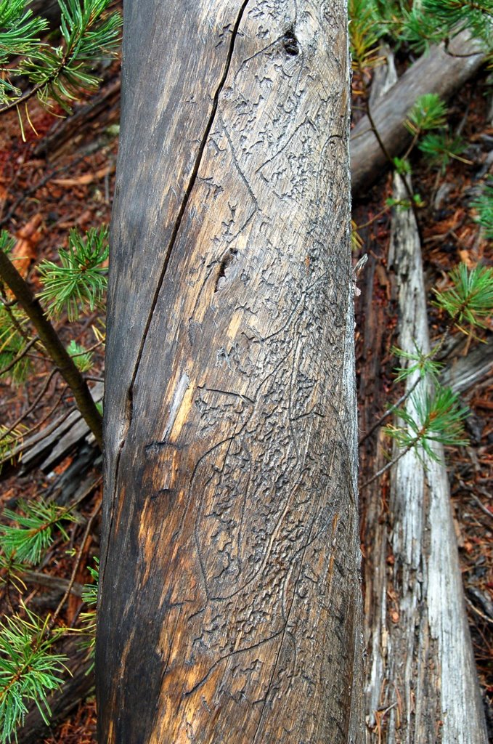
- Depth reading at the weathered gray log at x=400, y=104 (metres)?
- 2.00 m
